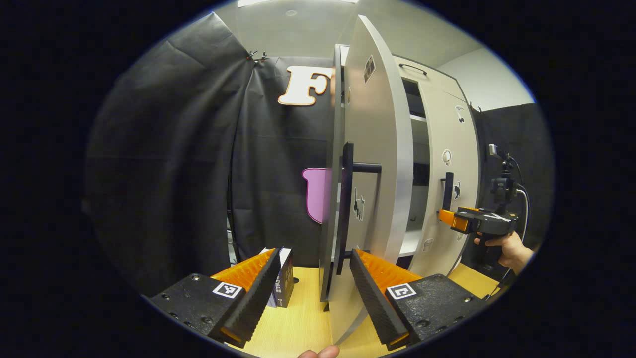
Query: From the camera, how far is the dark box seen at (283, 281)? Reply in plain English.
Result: The photo places the dark box seen at (283, 281) at a depth of 39.3 cm.
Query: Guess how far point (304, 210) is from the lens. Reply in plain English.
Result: The camera's distance to point (304, 210) comes out to 70.5 cm.
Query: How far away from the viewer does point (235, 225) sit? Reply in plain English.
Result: Point (235, 225) sits 61.2 cm from the camera.
